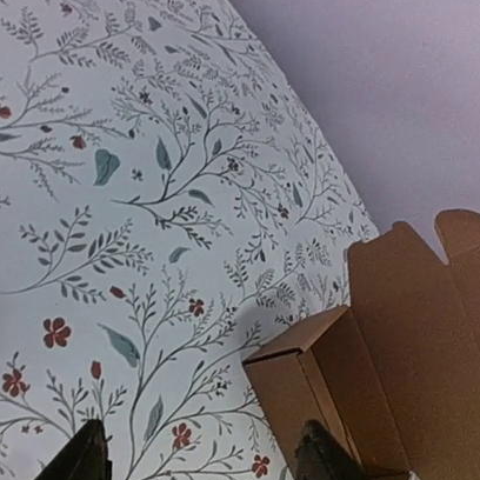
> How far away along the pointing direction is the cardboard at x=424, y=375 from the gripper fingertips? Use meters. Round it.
0.14 m
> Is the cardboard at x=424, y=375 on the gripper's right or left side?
right
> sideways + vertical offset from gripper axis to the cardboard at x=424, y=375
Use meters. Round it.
0.18 m right and 0.13 m down
